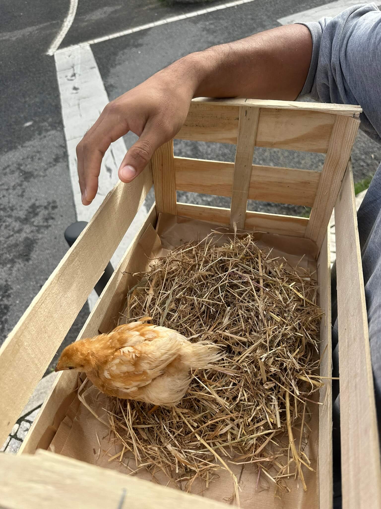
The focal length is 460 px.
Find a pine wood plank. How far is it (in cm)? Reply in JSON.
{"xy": [87, 332], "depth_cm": 55.9}
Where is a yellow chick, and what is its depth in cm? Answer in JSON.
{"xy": [140, 363], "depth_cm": 49.3}
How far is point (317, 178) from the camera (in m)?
0.619
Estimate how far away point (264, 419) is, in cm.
53.1
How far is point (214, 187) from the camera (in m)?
0.680
